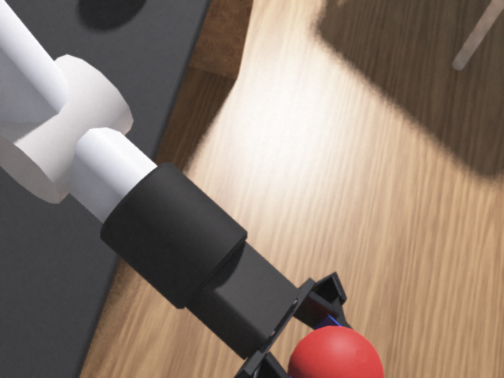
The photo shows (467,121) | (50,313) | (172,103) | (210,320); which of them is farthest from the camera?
(467,121)

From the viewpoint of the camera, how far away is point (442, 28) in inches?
68.85

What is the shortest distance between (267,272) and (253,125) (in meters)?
1.083

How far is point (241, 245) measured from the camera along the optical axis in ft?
1.635

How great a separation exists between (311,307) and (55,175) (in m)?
0.196

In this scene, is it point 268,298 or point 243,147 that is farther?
point 243,147

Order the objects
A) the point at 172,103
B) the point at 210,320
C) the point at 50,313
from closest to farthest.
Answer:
the point at 210,320
the point at 50,313
the point at 172,103

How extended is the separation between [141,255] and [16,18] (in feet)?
0.545

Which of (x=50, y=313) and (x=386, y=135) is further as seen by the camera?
(x=386, y=135)

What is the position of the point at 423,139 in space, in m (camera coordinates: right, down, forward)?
(0.377, -0.108, 1.602)

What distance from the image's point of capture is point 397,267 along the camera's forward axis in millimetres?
1461

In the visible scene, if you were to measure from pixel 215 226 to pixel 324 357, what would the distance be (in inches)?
4.26

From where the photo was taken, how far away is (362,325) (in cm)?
139.8

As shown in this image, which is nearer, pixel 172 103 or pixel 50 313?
pixel 50 313

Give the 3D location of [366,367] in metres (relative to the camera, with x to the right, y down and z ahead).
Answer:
(0.073, 0.114, 0.464)

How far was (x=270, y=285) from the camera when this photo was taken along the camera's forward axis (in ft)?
1.606

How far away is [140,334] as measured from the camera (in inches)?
52.56

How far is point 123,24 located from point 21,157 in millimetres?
309

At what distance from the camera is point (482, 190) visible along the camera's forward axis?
1566 mm

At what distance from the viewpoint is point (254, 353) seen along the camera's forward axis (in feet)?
1.506

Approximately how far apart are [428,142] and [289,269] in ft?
1.456

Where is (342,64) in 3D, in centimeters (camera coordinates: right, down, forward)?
(20.8, -28.6, 166.4)

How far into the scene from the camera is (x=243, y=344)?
471 mm
